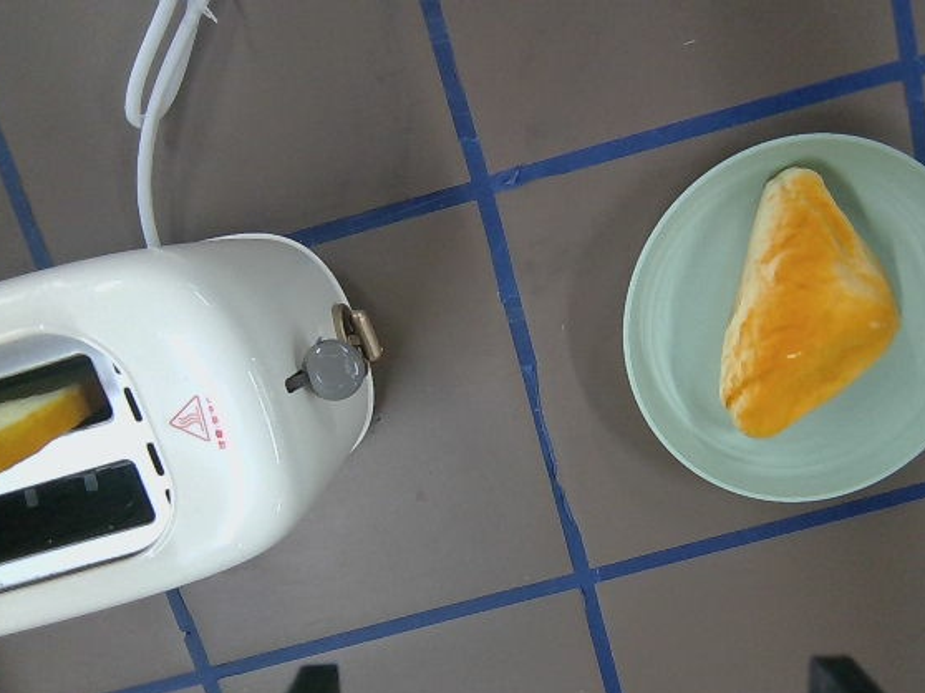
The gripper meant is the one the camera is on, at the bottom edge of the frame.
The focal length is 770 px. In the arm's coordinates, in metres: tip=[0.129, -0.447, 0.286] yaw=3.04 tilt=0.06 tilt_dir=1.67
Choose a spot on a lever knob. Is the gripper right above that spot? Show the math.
Lever knob: at (330, 370)
Spot straight below the gripper: (528, 414)
Error right in the picture ~ -0.080 m
Error up in the picture ~ 0.046 m
Picture right, in the arm's axes = (cos(yaw), sin(yaw)) = (cos(3.04), sin(3.04)) = (-0.995, 0.101)
Picture up, in the arm's axes = (-sin(yaw), cos(yaw)) = (-0.101, -0.995)
Move = error right * picture right + error up * picture up = -0.080 * (-0.995, 0.101) + 0.046 * (-0.101, -0.995) = (0.075, -0.054) m
Goal = tip + move = (0.129, -0.447) + (0.075, -0.054) = (0.204, -0.501) m
Distance to move = sqrt(0.075**2 + (-0.054)**2) = 0.092 m
Lined up (within 0.02 m)? 0.092 >= 0.02, so no
